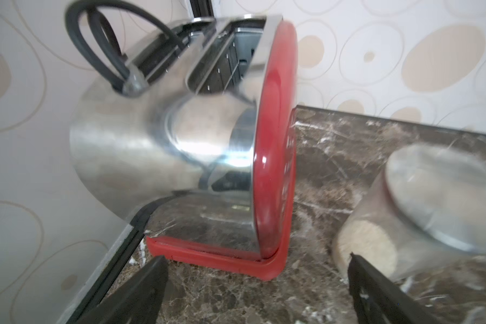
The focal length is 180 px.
What's the remaining forward stroke to the toaster at (180, 134)? No need to be exact.
45 mm
If the jaws kept going straight ahead, would they pass within 40 mm of the jar at (438, 202)?
nope
Identify whether the toaster at (180, 134) is left or right of the gripper in the image.
left
Determine if the end effector, advanced 50 mm along its pointing direction, would still be short of the jar at (438, 202).
nope
you need to point at the toaster at (180, 134) - up or down in your camera picture?
up
